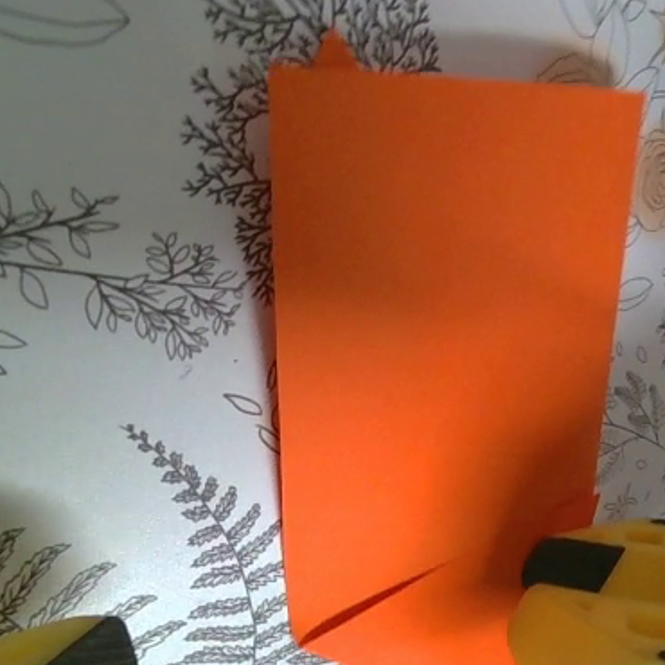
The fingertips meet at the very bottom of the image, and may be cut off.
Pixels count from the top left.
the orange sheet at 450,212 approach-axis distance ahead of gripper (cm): 6.3
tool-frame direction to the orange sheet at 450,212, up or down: up
